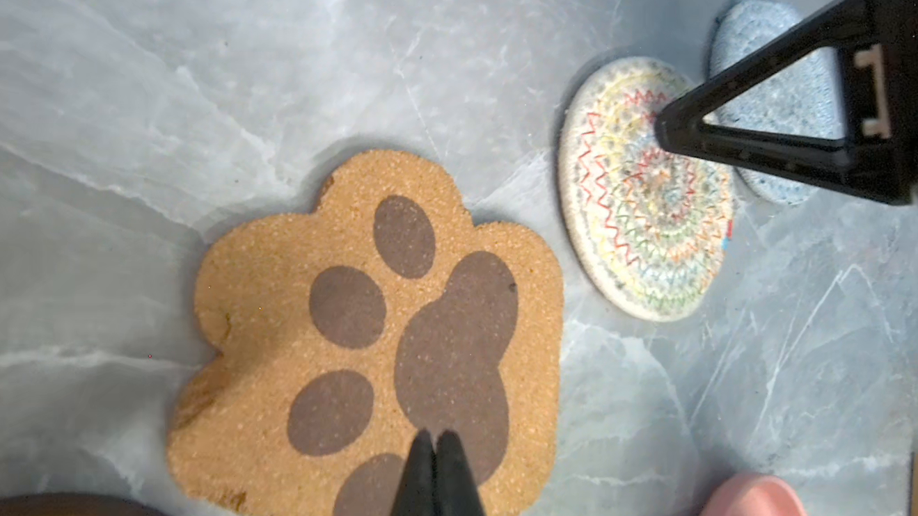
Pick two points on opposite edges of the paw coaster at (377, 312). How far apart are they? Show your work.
True size ≈ 12.6 cm
Opposite edges: (183, 487), (557, 263)
Apparent size = sqrt((557 - 183)^2 + (487 - 263)^2) = 436 px
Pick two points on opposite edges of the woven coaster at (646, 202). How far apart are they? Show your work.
True size ≈ 10.3 cm
Opposite edges: (591, 77), (696, 305)
Apparent size = sqrt((696 - 591)^2 + (305 - 77)^2) = 251 px
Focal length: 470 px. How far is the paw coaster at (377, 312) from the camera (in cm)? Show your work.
Distance from the camera = focal length * true size / apparent size = 470 * 12.6 / 436 = 13.6 cm
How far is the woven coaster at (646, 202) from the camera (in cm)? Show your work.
Distance from the camera = focal length * true size / apparent size = 470 * 10.3 / 251 = 19.3 cm
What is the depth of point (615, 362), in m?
0.19
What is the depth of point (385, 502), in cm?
13.3
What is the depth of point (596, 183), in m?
0.18
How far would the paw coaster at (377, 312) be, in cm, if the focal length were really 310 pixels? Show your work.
Distance from the camera = focal length * true size / apparent size = 310 * 12.6 / 436 = 9.0 cm
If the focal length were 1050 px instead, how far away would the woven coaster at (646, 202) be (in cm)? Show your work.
Distance from the camera = focal length * true size / apparent size = 1050 * 10.3 / 251 = 43.1 cm
